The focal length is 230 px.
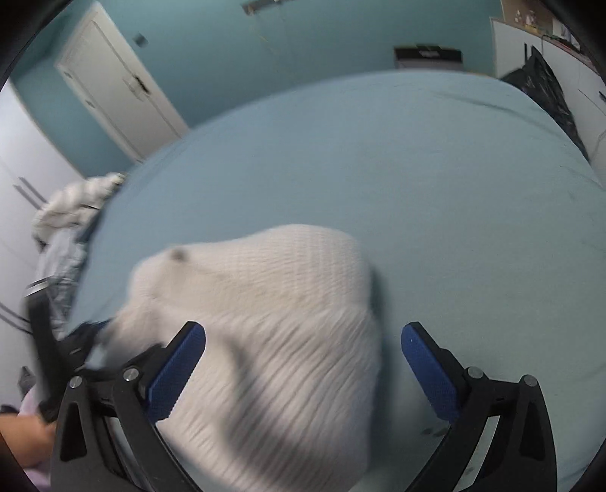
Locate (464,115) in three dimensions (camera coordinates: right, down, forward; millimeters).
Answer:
(329, -285, 320)

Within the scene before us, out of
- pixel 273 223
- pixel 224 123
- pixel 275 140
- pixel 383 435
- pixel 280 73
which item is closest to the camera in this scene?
pixel 383 435

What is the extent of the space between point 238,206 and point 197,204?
0.407ft

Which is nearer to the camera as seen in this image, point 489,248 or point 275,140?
point 489,248

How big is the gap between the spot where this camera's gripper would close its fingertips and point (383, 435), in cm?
15.3

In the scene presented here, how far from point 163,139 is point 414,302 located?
2795mm

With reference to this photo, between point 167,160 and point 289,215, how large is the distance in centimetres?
70.0

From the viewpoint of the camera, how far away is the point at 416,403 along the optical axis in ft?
0.54

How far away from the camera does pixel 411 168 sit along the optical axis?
0.988 feet

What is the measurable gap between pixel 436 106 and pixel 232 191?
1.524 ft

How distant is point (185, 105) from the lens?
1.65 m

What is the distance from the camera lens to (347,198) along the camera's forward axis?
0.31 metres

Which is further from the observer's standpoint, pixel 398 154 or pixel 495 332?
pixel 398 154

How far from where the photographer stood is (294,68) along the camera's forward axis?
4.293 feet

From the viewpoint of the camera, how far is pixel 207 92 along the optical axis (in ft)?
5.03

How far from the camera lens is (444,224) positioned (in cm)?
24.3

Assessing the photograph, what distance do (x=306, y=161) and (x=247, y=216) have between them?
0.14m

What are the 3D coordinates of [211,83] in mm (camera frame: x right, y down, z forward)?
(-772, -1463, 1452)

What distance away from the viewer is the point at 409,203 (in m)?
0.28

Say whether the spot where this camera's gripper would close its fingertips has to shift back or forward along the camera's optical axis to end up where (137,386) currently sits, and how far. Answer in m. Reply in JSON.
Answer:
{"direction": "back", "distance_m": 0.071}

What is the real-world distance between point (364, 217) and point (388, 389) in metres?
0.20

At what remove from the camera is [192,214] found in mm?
423

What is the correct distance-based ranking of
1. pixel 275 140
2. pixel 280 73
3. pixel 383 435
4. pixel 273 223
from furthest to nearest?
1. pixel 280 73
2. pixel 275 140
3. pixel 273 223
4. pixel 383 435

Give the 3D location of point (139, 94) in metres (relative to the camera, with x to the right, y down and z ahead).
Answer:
(-1.659, -1.640, 1.477)

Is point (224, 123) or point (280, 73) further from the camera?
point (280, 73)

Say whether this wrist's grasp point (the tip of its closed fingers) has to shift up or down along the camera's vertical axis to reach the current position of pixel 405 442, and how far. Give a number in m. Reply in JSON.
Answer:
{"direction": "down", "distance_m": 0.136}

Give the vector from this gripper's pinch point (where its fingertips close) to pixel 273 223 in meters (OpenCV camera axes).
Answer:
(-0.042, -0.083, 0.199)
